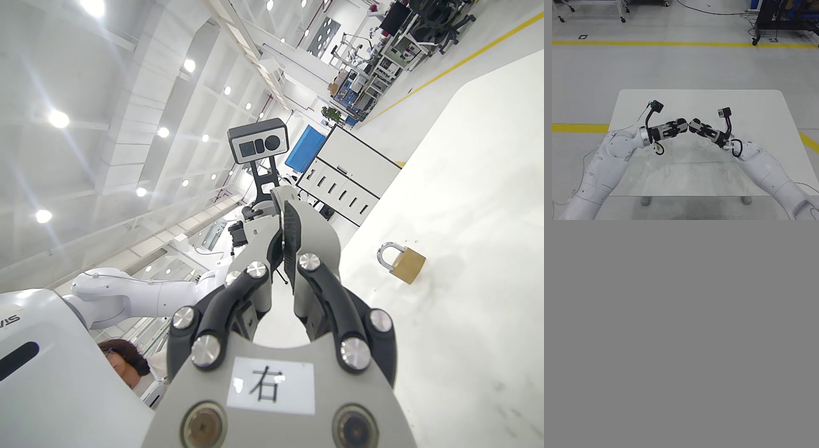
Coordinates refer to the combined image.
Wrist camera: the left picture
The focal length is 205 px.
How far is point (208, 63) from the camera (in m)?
3.510
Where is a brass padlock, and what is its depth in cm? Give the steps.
Position in the image: (408, 263)
Endpoints: (391, 273), (406, 247)
Span in pixels = sqrt((406 - 391)^2 + (273 - 247)^2) = 30 px
Real span: about 4.2 cm
Depth = focal length * real span / span in pixels = 205 * 4.2 / 30 = 28.7 cm
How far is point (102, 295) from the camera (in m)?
0.444
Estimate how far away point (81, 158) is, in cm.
267.4
